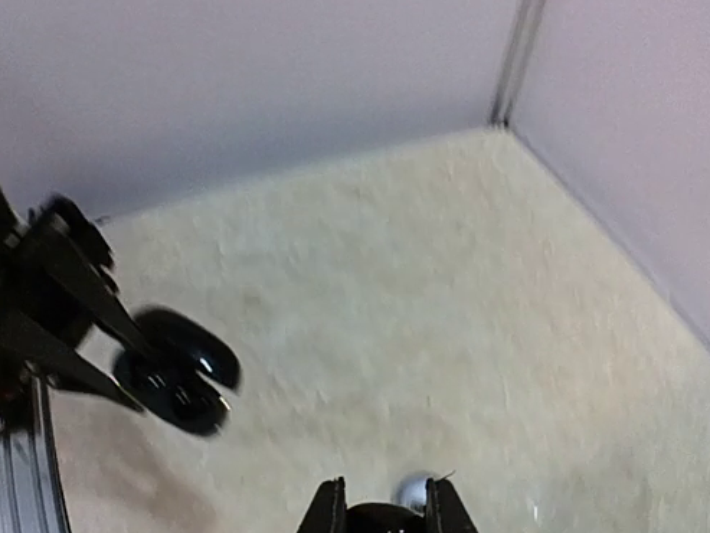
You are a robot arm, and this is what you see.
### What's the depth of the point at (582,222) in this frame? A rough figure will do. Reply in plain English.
Approximately 625 mm.

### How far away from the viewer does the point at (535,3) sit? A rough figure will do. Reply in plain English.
Maybe 616 mm.

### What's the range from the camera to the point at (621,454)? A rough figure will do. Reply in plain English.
Approximately 414 mm.

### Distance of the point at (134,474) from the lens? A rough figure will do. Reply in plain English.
Roughly 380 mm.

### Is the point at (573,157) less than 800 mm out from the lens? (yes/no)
Yes.

